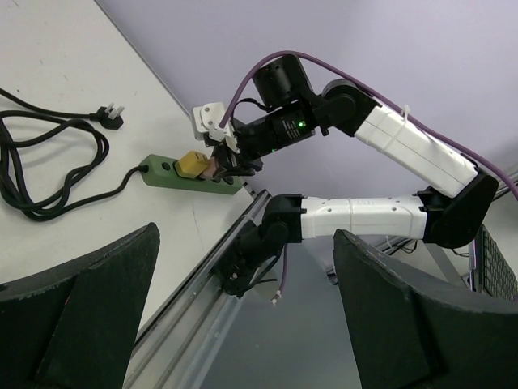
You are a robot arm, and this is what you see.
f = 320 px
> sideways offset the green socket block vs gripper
Approximately 0.153m left.
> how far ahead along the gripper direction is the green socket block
0.272m along the approach axis.
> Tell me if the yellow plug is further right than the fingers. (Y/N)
N
